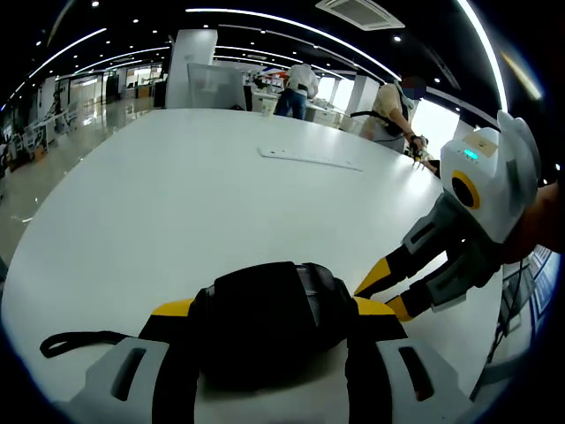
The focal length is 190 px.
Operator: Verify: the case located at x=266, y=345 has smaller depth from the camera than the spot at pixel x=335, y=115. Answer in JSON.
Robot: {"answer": true}
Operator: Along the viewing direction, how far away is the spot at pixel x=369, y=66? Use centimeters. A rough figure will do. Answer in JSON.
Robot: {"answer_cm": 379}
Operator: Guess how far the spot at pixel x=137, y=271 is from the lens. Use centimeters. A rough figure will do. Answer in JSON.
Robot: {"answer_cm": 14}
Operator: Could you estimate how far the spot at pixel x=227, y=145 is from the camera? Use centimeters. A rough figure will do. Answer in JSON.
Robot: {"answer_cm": 42}
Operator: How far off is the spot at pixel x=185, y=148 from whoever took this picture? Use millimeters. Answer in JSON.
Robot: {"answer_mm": 360}
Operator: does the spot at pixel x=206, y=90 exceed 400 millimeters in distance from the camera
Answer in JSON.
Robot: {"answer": true}
